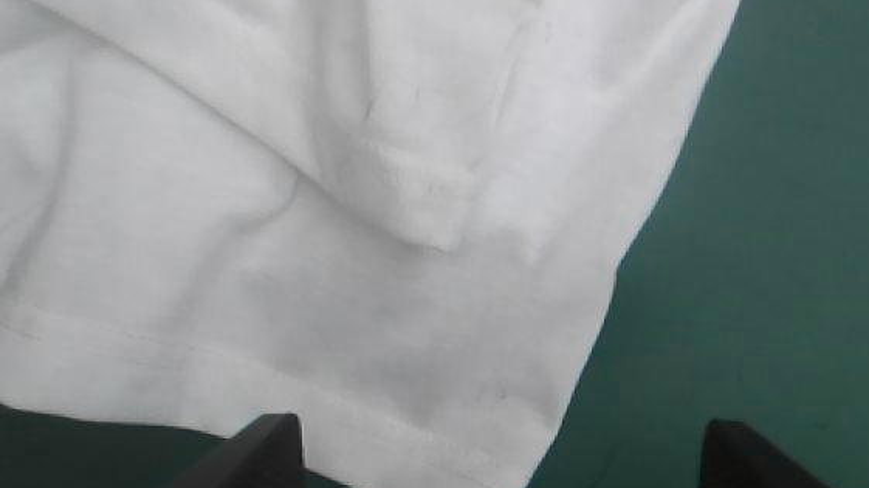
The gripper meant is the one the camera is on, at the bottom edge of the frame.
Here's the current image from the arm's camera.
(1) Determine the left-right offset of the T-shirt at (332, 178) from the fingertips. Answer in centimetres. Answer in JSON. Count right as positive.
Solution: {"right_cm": -4.1}
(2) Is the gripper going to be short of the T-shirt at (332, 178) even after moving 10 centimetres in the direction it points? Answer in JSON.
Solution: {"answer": false}
